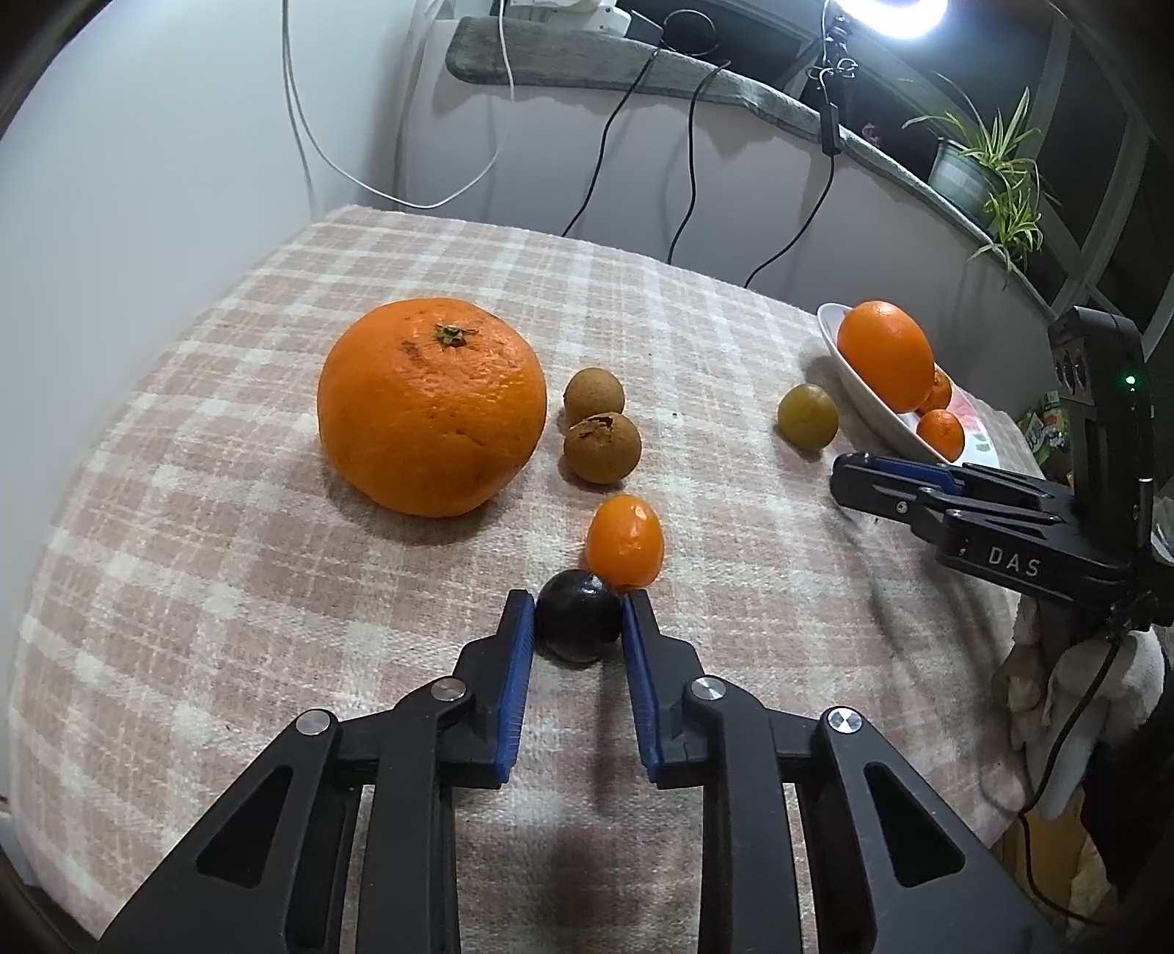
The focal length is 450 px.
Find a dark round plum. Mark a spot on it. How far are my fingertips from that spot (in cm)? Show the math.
Where the fingertips would meet: at (578, 605), depth ≈ 13.1 cm
Dark round plum: at (577, 614), depth ≈ 10.9 cm
Ahead = object depth − fingertip depth = 10.9 − 13.1 = -2.2 cm
Right of the fingertips ≈ 0.0 cm
Down from the fingertips ≈ -0.3 cm
Straight-line distance = √(ahead² + right² + down²) = √((-2.2)² + 0.0² + (-0.3)²) = 2.2 cm
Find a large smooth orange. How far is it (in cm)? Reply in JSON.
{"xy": [430, 389], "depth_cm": 10.7}
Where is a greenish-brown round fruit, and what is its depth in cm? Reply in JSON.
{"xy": [808, 419], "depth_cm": 19.6}
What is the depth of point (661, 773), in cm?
6.2
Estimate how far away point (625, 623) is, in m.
0.109
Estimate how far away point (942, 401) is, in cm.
25.5
